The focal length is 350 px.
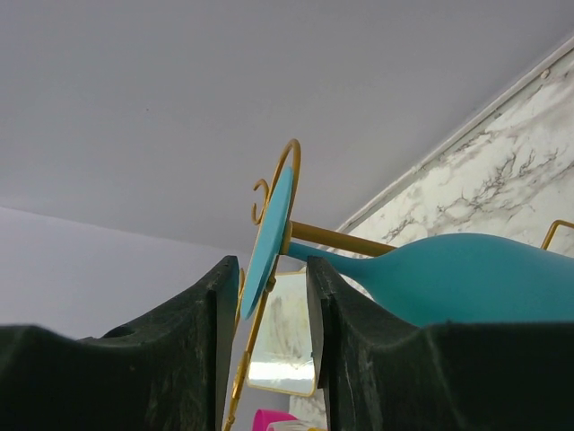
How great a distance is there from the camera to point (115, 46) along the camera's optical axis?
49.7 cm

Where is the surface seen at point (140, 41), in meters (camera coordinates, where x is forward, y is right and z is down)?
(0.489, -0.207, -0.245)

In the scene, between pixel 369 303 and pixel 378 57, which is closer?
pixel 369 303

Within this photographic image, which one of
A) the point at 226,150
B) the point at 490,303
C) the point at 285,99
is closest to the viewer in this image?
the point at 490,303

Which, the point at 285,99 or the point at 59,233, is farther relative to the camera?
the point at 59,233

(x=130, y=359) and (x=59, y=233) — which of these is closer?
(x=130, y=359)

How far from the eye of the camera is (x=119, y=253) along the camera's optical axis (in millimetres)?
1042

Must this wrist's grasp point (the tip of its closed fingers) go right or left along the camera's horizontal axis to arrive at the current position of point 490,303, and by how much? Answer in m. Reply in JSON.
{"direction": "right", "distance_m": 0.094}

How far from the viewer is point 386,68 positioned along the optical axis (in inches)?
19.63

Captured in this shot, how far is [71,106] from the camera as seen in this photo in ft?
2.000

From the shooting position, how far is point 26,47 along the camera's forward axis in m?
0.508

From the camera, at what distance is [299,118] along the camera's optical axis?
60.2 cm

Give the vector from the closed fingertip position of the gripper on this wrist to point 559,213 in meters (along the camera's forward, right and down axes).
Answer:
(0.236, 0.306, -0.023)

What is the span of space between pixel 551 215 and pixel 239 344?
872mm

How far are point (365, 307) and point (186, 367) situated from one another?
4.5 centimetres

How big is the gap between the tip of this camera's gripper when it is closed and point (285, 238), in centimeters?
1.1

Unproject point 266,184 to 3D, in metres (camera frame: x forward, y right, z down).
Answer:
(0.785, -0.048, -0.072)

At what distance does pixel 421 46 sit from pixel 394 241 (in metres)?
0.349

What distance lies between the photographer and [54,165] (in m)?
0.781

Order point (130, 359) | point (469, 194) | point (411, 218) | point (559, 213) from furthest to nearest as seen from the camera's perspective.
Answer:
point (411, 218)
point (469, 194)
point (559, 213)
point (130, 359)

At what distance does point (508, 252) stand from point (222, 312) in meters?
0.142

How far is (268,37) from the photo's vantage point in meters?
0.470

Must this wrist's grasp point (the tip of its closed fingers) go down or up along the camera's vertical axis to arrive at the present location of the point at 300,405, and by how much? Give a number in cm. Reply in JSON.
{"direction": "down", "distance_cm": 47.1}

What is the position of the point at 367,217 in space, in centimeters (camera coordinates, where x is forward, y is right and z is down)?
(80.7, 17.9, 0.1)

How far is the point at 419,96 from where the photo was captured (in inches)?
21.17

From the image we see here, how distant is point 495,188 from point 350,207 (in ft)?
1.331

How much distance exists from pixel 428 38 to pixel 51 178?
84.5 cm
